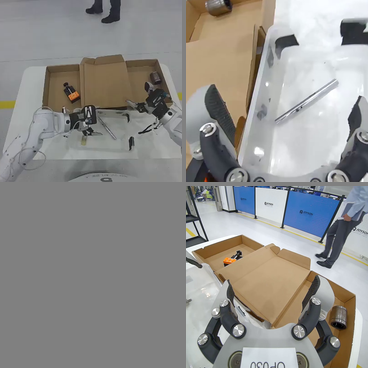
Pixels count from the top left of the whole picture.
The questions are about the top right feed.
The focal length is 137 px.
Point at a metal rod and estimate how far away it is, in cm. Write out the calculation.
Pixel: (307, 101)
Endpoints: (276, 123), (337, 81)
Size in the image = √((337 - 276)² + (123 - 81)²) = 74 px
Physical size ≈ 15.5 cm
Distance from the camera = focal length · physical size / size in the image = 137 · 15.5 / 74 = 28.7 cm
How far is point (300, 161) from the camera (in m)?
0.248
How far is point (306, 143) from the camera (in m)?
0.256
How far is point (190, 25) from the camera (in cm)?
46.7
